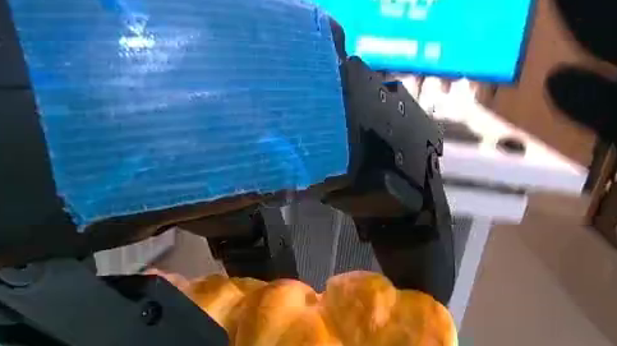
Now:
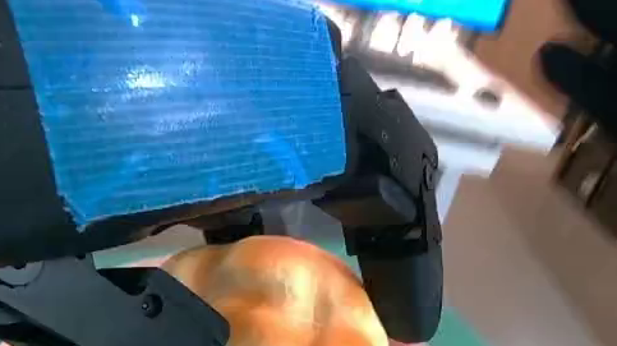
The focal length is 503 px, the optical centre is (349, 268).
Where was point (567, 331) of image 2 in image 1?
out of view
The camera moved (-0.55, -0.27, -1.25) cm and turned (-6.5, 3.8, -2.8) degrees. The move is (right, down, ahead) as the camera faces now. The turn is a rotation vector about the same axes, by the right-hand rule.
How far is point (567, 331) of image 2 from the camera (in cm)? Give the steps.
In image 1: out of view, so can't triangulate
Depth by eye: about 200.7 cm
